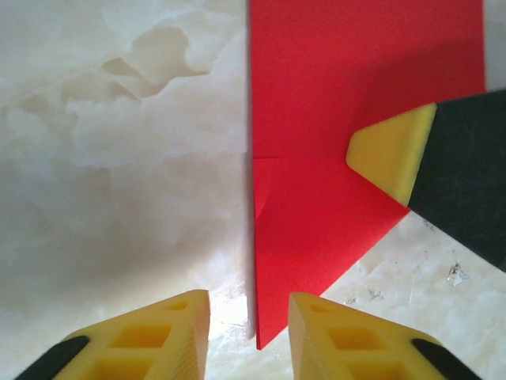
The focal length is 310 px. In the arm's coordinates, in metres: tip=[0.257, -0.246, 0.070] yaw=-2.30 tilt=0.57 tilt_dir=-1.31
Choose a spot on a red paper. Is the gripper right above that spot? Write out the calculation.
Red paper: pixel (340, 66)
Where the gripper would land: (209, 266)
Error right in the image ~ 0.067 m
Error up in the image ~ 0.103 m
Image right, in the arm's axes = (cos(yaw), sin(yaw)) = (cos(-2.30), sin(-2.30)) = (-0.666, -0.746)
Image up, in the arm's axes = (-sin(yaw), cos(yaw)) = (0.746, -0.666)
Move = error right * image right + error up * image up = 0.067 * (-0.666, -0.746) + 0.103 * (0.746, -0.666) = (0.032, -0.119) m
Target = tip + move = (0.257, -0.246) + (0.032, -0.119) = (0.289, -0.365) m
Distance to move = sqrt(0.032**2 + (-0.119)**2) = 0.123 m
Lined up (within 0.02 m)? 0.123 >= 0.02, so no
